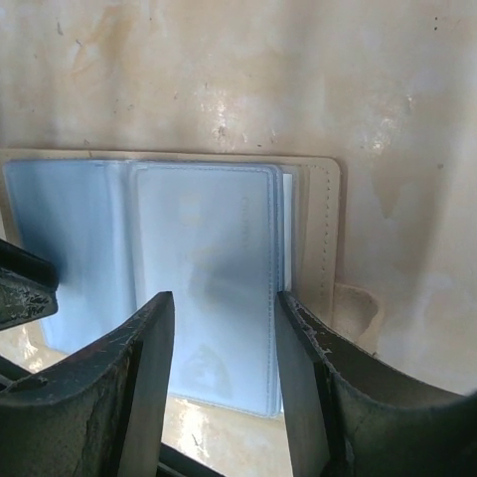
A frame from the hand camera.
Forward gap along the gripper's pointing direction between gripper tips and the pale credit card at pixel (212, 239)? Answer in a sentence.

To be level with the pale credit card at pixel (212, 239), the gripper must still advance 2.2 cm.

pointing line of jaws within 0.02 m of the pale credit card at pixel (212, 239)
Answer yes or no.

Yes

